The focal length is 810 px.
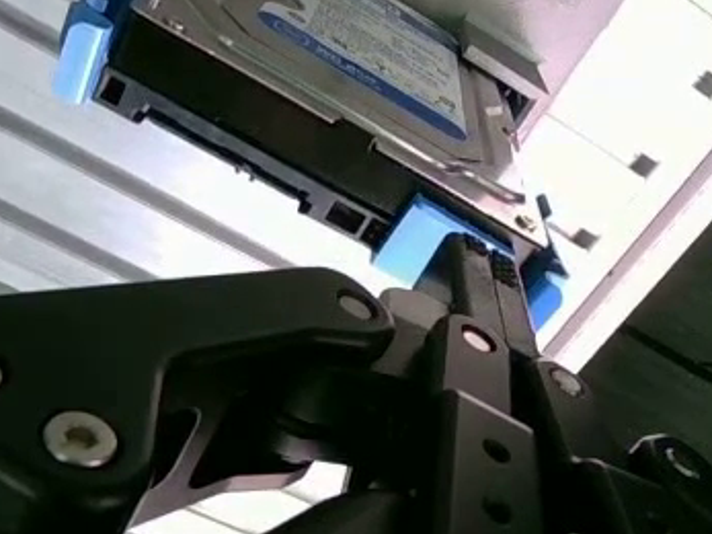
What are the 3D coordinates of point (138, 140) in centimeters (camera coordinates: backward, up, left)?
(-34.2, 5.1, 8.8)

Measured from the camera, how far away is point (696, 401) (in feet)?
4.422

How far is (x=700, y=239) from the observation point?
1205 mm

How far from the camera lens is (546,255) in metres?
0.184

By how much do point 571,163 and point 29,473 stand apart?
29.6 cm

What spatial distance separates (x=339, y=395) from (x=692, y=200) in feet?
0.896

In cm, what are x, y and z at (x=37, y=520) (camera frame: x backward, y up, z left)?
(-7.0, -2.2, 2.7)

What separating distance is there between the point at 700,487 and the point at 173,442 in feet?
0.231

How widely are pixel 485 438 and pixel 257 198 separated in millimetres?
267

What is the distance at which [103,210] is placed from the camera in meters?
0.357

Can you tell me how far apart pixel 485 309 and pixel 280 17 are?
10.4 centimetres

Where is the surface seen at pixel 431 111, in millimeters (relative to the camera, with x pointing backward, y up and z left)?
(-209, 39, -19)

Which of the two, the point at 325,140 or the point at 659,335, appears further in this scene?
the point at 659,335

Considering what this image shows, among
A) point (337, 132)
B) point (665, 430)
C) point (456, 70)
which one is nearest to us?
point (337, 132)

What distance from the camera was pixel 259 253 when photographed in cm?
36.3

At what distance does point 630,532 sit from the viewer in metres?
0.085

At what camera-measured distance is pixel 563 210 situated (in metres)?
0.345

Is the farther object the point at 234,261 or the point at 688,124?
the point at 234,261

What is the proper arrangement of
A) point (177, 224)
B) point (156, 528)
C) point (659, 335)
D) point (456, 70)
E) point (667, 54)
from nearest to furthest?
point (456, 70), point (667, 54), point (177, 224), point (156, 528), point (659, 335)

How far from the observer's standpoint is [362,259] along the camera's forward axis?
14.23 inches

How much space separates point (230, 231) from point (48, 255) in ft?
0.274

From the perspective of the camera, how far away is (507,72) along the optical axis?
274 millimetres
